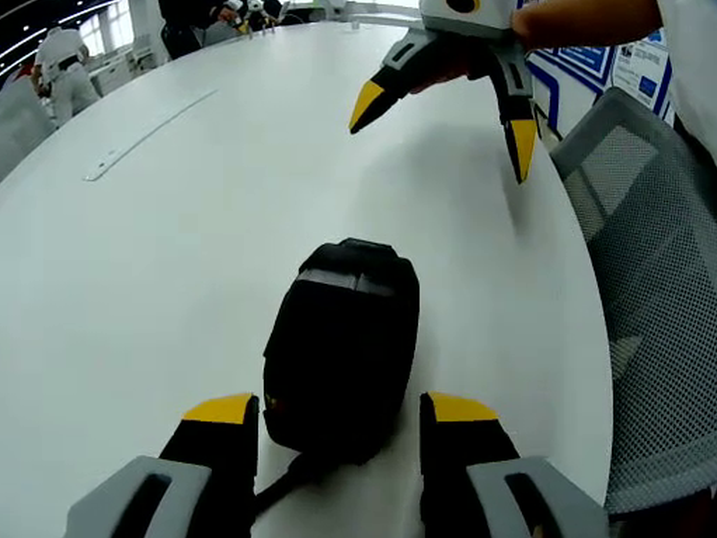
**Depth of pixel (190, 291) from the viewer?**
Its depth is about 181 mm.

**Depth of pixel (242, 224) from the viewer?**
Its depth is about 223 mm.

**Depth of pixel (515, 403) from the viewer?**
Its depth is about 144 mm.

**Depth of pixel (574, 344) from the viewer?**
Its depth is about 167 mm.

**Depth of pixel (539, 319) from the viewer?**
Its depth is about 180 mm.

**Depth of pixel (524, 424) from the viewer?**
Its depth is about 136 mm.

